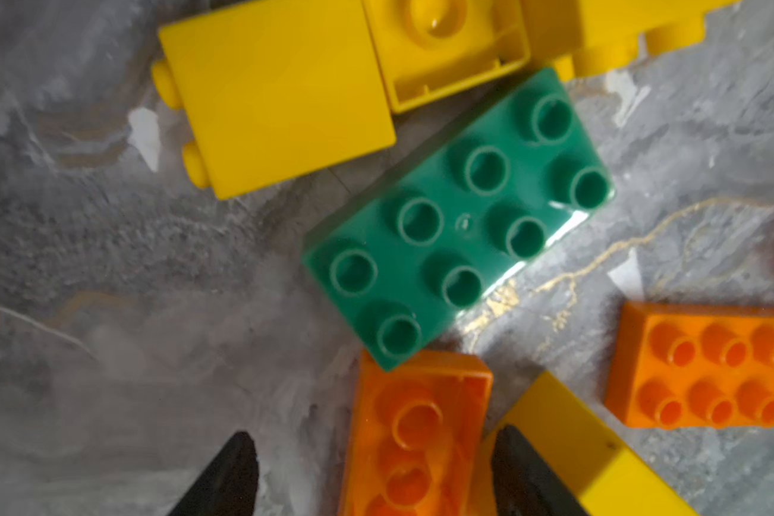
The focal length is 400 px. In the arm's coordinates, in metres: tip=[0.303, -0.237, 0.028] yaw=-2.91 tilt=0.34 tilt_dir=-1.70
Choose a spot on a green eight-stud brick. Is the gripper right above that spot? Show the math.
Green eight-stud brick: at (457, 220)
Going straight down, the gripper lands at: (367, 440)
Gap right in the image ≈ 0.018 m
Gap up in the image ≈ 0.052 m
Image right, in the arm's axes = (cos(yaw), sin(yaw)) = (cos(-2.91), sin(-2.91)) = (-0.973, -0.230)
Image up, in the arm's axes = (-sin(yaw), cos(yaw)) = (0.230, -0.973)
Move = gap right * image right + gap up * image up = 0.018 * (-0.973, -0.230) + 0.052 * (0.230, -0.973) = (-0.006, -0.055) m
Target = tip + move = (0.303, -0.237) + (-0.006, -0.055) = (0.297, -0.292) m
Distance to move = sqrt((-0.006)^2 + (-0.055)^2) = 0.055 m
Lined up (within 0.02 m)? 0.055 >= 0.02, so no
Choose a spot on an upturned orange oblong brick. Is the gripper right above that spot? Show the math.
Upturned orange oblong brick: at (411, 466)
Going straight down, the gripper lands at: (367, 440)
Gap right in the image ≈ 0.012 m
Gap up in the image ≈ -0.008 m
Image right, in the arm's axes = (cos(yaw), sin(yaw)) = (cos(-2.91), sin(-2.91)) = (-0.973, -0.230)
Image up, in the arm's axes = (-sin(yaw), cos(yaw)) = (0.230, -0.973)
Move = gap right * image right + gap up * image up = 0.012 * (-0.973, -0.230) + (-0.008) * (0.230, -0.973) = (-0.014, 0.005) m
Target = tip + move = (0.303, -0.237) + (-0.014, 0.005) = (0.289, -0.232) m
Distance to move = sqrt((-0.014)^2 + 0.005^2) = 0.015 m
Lined up (within 0.02 m)? 0.015 < 0.02, so yes
